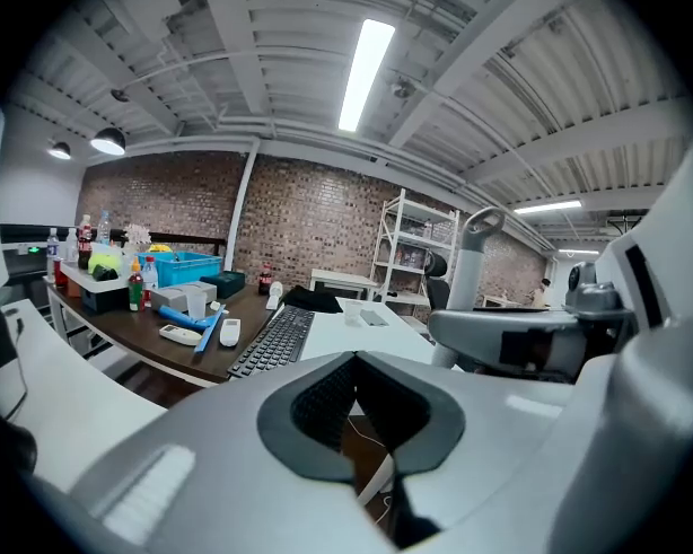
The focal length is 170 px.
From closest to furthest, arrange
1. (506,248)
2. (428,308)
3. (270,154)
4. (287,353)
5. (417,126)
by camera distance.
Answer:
1. (287,353)
2. (417,126)
3. (270,154)
4. (428,308)
5. (506,248)

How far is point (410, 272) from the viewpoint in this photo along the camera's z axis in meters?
2.803

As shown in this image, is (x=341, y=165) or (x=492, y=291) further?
(x=492, y=291)

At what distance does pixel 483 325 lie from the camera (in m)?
0.087

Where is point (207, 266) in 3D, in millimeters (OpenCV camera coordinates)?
(-717, -46, 735)

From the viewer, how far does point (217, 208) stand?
2.044 metres

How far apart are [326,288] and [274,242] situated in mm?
1002

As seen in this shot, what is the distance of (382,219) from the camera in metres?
2.513

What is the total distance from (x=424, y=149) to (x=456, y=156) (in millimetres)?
546

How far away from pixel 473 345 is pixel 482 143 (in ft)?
10.098

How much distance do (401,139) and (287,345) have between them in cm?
250.3

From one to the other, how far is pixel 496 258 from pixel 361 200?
11.464 ft

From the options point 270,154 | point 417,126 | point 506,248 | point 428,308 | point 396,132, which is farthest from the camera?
point 506,248

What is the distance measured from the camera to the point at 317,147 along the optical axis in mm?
2196

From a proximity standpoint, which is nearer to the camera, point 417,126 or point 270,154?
point 417,126

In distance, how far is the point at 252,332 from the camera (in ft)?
1.574

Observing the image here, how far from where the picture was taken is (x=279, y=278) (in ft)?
7.738

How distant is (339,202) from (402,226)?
1.089m

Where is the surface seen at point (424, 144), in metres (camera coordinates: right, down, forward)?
(1.212, -2.047, 2.065)

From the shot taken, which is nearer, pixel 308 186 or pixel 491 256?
pixel 308 186

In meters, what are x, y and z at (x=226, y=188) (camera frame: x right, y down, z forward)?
(-1.787, -1.286, 2.033)

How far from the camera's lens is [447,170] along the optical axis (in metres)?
2.072

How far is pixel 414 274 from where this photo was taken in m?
2.827
